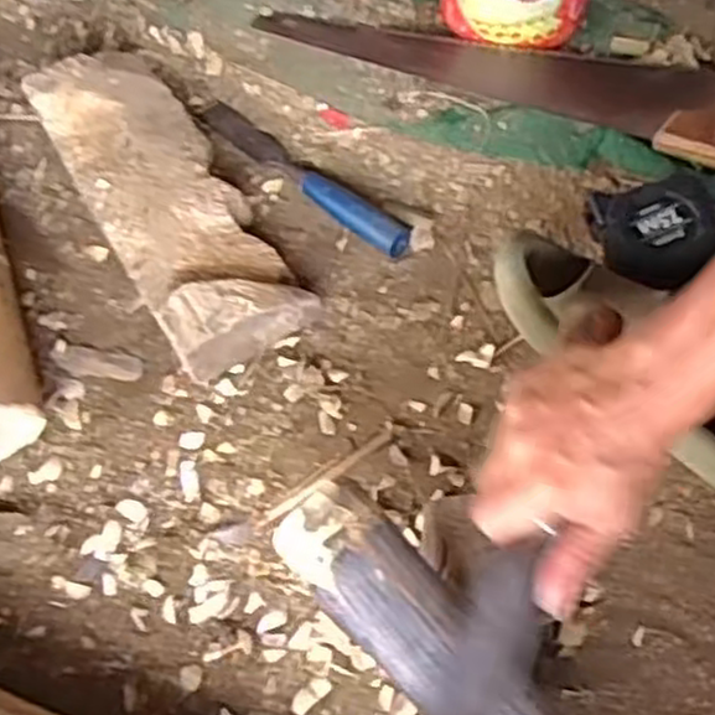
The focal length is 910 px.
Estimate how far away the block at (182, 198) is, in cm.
70.3
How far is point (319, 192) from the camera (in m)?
0.726
